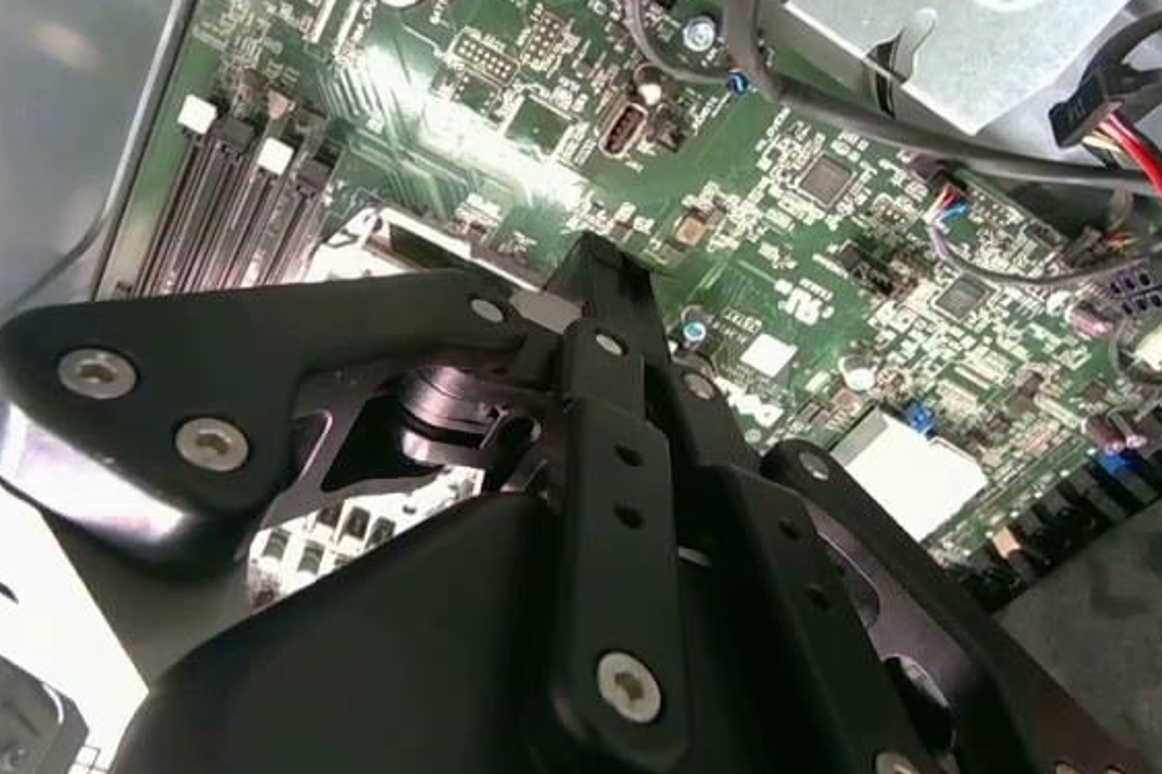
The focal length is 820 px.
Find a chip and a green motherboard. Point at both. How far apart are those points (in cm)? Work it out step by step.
Chip: pixel (828, 178), depth ~ 22.0 cm
Green motherboard: pixel (494, 108), depth ~ 21.2 cm
Gap in the image plane ~ 9.1 cm
Depth gap = 22.0 - 21.2 = 0.8 cm
Straight-line distance = sqrt(gap in the image plane**2 + depth gap**2) = sqrt(9.1**2 + 0.8**2) = 9.1 cm
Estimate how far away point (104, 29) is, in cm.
16.6
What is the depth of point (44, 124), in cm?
16.1
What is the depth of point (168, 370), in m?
0.079
